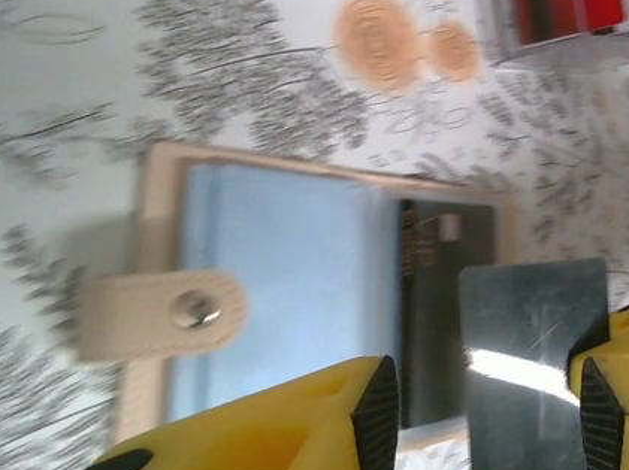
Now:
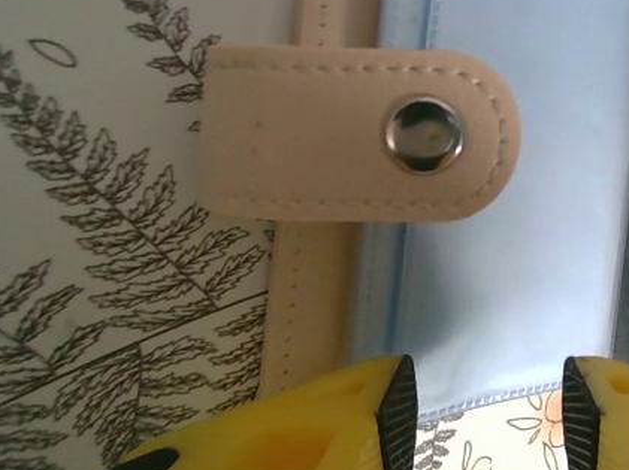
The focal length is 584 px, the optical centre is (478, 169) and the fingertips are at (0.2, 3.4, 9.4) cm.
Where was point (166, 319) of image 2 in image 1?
[19, 430]
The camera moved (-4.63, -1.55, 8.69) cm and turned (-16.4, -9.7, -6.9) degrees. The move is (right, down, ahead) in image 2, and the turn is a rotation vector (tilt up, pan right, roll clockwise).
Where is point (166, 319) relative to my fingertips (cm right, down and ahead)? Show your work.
Match in image 1: (19, 430)
Lens distortion: small
With the camera's turn undone = (19, 430) rotated by (16.4, 9.7, 6.9) degrees = (170, 190)
Shift in y = 190 - 319 = -129 px
Pixels from centre = 190 - 169 = 21 px
Depth = (focal length * move down - pixels from centre * move ahead) / shift = (584 * (-1.55) - 21 * 8.69) / (-129) = (-905.2 - 182.49) / (-129) = -1087.69 / (-129) = 8.4 cm
Right of the camera = (x - centre x) * depth / focal length = (166 - 478) * 8.4 / 584 = -4.5 cm
Down from the camera = (y - centre y) * depth / focal length = (319 - 169) * 8.4 / 584 = 2.2 cm
From the fingertips = (right, down, depth) - fingertips = (-4.5, 2.2, 8.4) - (0.2, 3.4, 9.4) = (-4.7, -1.2, -1.0) cm
Between the fingers? maybe
